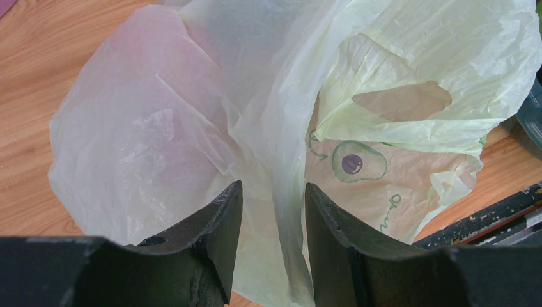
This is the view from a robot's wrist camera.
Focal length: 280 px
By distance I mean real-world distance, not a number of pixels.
Distance (point x=445, y=200, point x=355, y=148): 9.6 cm
camera distance point x=522, y=192 minus point x=408, y=80: 11.6 cm
more remote of point x=445, y=200 and point x=294, y=134: point x=445, y=200
point x=332, y=263 → point x=487, y=112 length: 18.0 cm
point x=355, y=148 distance from viewpoint: 29.0 cm
point x=487, y=112 depth (from camera): 19.0 cm
depth reading for point x=332, y=263: 8.2 cm
